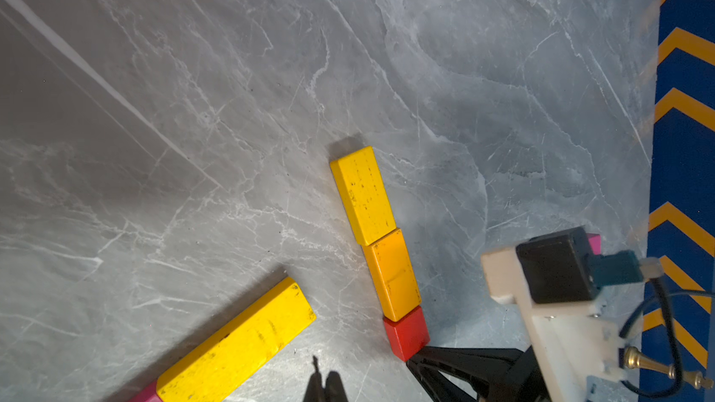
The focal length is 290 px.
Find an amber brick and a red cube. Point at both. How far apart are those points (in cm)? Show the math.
Amber brick: at (395, 275), depth ≈ 21.2 cm
Red cube: at (407, 337), depth ≈ 22.4 cm
Gap across the image ≈ 4.9 cm
Depth gap = 22.4 - 21.2 = 1.2 cm
Distance = sqrt(gap across the image^2 + depth gap^2) = sqrt(4.9^2 + 1.2^2) = 5.0 cm
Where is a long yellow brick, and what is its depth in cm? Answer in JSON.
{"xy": [237, 355], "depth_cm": 16.7}
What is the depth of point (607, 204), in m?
0.375
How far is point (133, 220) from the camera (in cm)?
15.2
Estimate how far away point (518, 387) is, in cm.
16.6
